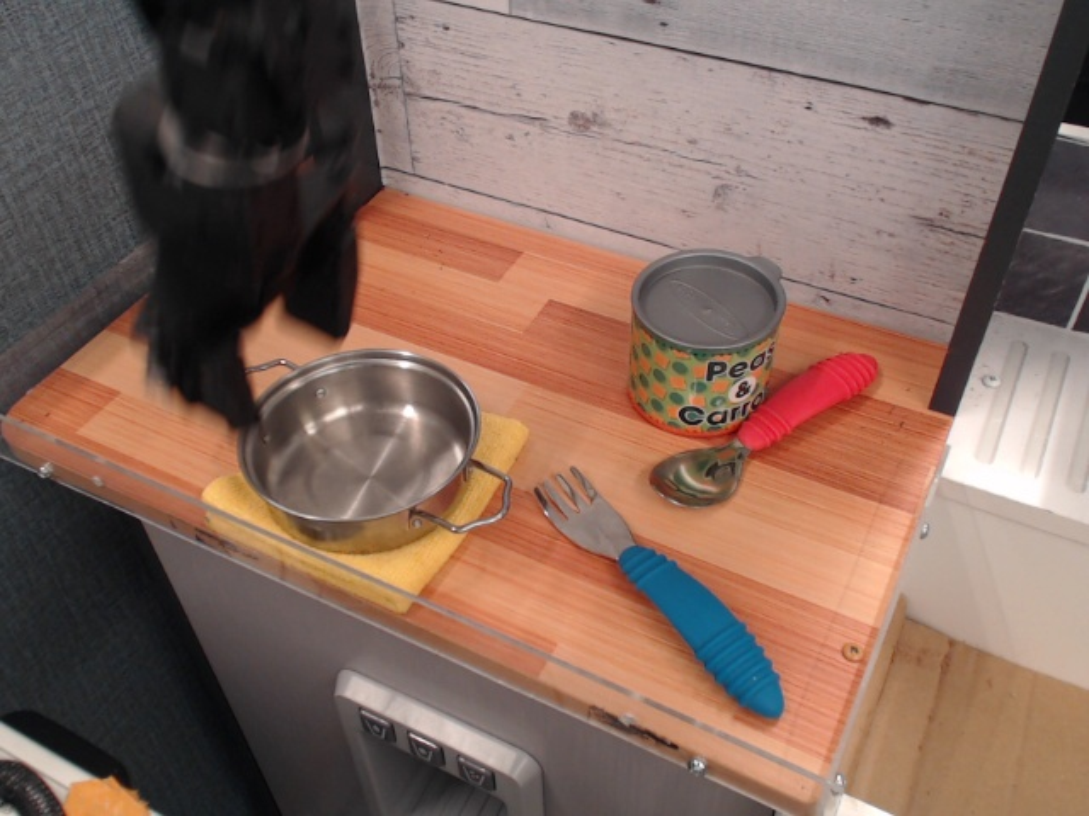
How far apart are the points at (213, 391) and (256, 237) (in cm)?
5.4
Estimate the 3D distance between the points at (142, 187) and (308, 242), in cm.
5.9
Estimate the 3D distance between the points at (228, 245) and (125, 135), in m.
0.042
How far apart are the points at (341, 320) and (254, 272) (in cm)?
6.7
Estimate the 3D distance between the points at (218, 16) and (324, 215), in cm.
9.5
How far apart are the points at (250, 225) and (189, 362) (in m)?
0.049
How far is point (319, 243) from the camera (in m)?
0.360
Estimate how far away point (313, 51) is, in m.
0.278
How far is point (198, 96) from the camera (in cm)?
27.9
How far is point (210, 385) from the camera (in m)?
0.330
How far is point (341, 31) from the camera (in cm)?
28.8
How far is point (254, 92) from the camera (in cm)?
27.3
